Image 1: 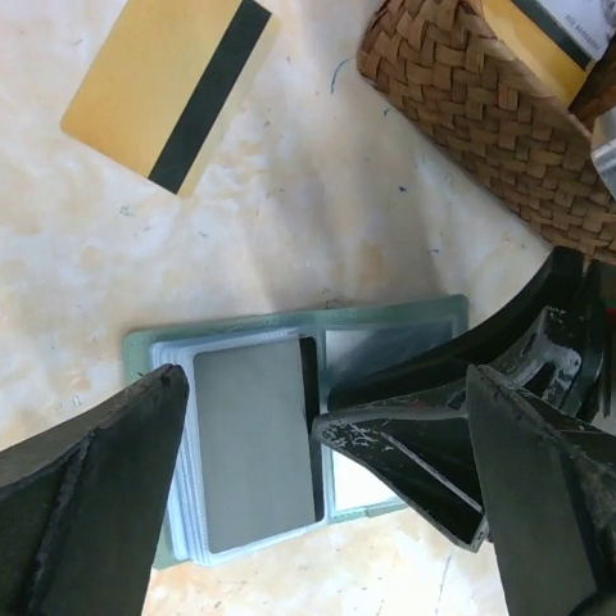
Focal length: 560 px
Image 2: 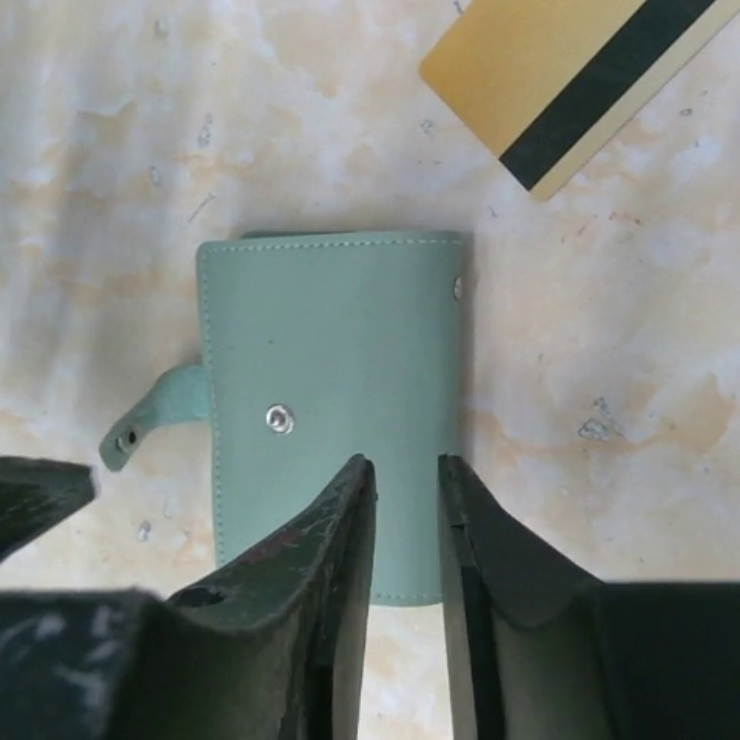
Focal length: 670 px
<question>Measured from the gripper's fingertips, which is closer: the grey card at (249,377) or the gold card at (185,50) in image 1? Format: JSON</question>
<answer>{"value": "grey card"}</answer>
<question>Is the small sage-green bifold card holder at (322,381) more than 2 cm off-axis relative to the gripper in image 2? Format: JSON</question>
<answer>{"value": true}</answer>
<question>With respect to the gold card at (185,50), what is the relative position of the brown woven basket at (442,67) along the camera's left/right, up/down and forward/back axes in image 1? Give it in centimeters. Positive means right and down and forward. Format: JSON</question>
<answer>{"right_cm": 10.0, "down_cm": 1.2, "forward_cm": -1.2}</answer>
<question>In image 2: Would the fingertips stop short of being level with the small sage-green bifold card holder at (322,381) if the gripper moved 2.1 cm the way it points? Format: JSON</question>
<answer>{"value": true}</answer>
